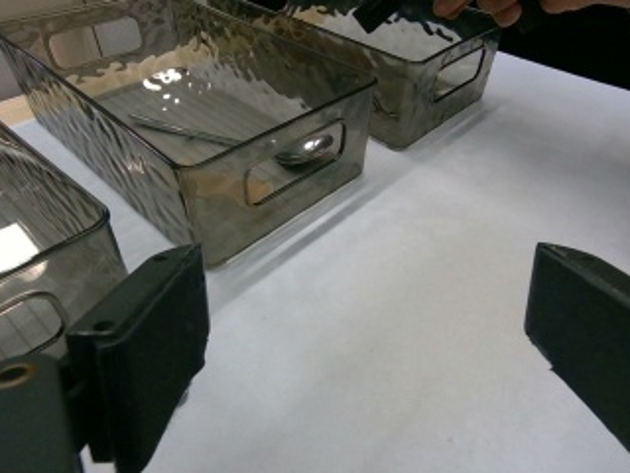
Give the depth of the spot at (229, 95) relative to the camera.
16.4 in

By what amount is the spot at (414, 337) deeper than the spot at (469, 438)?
1.5 in

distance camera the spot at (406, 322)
9.3 in

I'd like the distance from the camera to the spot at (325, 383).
8.3 in

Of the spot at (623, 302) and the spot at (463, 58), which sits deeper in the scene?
The spot at (463, 58)

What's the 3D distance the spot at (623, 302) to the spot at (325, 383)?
6.4 in

